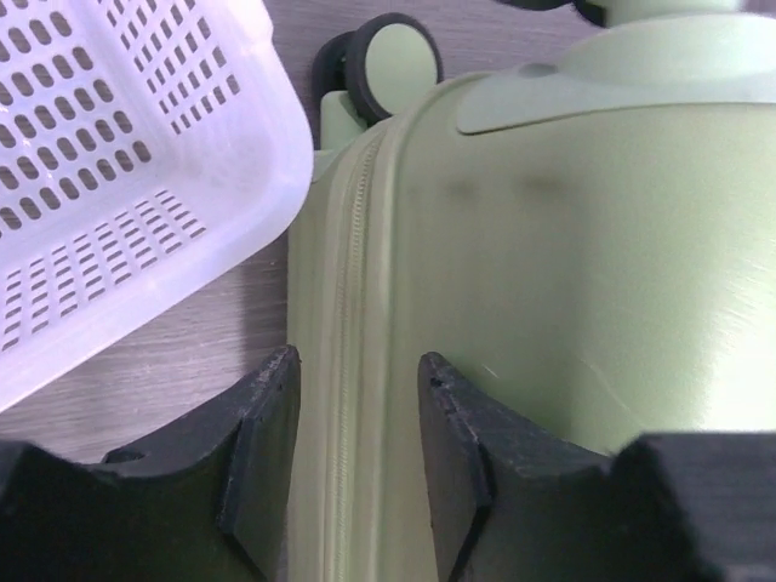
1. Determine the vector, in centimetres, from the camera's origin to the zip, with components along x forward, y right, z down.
(17.0, -0.5, -0.6)
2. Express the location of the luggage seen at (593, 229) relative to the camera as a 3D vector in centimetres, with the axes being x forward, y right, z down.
(10.6, 4.6, -1.3)
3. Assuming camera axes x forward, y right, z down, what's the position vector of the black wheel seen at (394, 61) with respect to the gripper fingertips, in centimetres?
(12.0, 1.7, -13.8)
